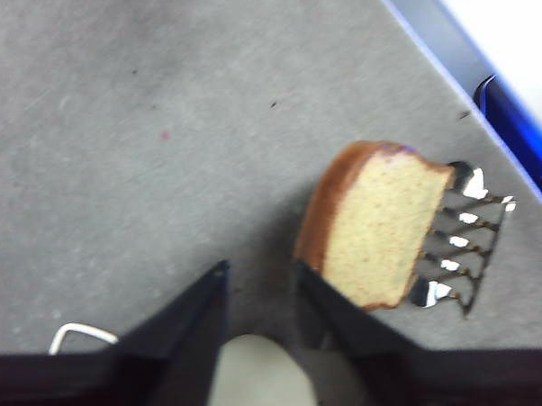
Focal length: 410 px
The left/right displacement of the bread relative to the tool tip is 66 mm to the right.
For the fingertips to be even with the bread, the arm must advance 116 mm.
